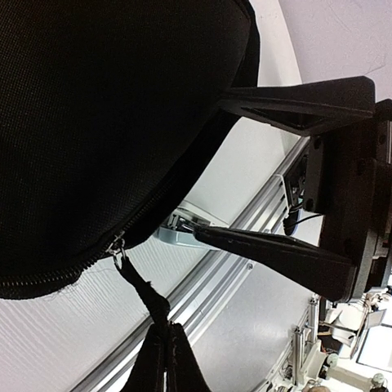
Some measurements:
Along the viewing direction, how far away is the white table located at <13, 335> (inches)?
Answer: 7.6in.
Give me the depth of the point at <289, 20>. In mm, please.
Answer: 564mm.
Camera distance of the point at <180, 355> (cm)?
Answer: 7.1cm.
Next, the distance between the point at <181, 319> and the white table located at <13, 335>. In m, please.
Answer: 0.215m.
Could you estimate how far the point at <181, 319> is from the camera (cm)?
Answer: 34.7cm.
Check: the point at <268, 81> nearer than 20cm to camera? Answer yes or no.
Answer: No.
